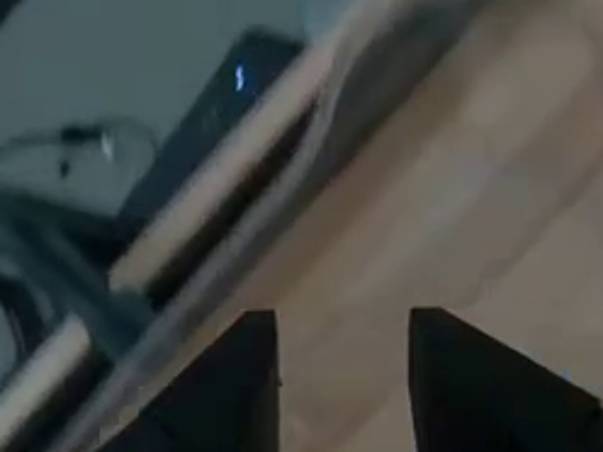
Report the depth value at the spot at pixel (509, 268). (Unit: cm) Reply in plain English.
Measured from the camera, the spot at pixel (509, 268) is 25.9 centimeters away.

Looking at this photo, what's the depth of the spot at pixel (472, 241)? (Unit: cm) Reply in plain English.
From where the picture was taken, the spot at pixel (472, 241) is about 26.4 centimeters away.

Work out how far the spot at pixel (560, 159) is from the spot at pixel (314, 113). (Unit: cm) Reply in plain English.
A straight line from the spot at pixel (560, 159) to the spot at pixel (314, 113) would be 8.2 centimeters long.

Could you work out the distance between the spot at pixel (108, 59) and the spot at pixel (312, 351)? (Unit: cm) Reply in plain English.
Between the spot at pixel (108, 59) and the spot at pixel (312, 351), the distance is 119.5 centimeters.

